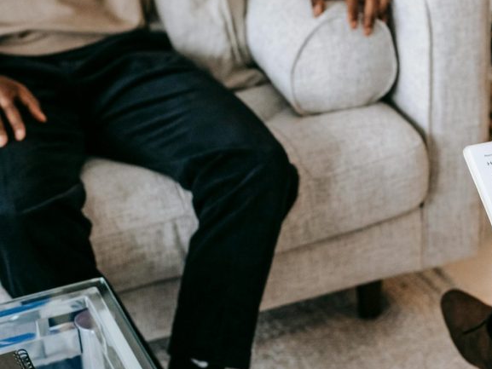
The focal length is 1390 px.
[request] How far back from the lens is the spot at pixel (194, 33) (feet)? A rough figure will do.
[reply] Looks like 9 feet.
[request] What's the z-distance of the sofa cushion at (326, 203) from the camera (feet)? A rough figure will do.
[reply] I'd say 8 feet.
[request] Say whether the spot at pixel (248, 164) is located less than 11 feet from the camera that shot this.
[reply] Yes.
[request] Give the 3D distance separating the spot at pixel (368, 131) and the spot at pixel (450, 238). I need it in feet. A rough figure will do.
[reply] Best guess: 1 foot.
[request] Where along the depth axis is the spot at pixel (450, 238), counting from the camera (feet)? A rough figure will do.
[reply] Depth: 9 feet.
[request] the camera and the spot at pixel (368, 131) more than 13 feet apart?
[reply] No.
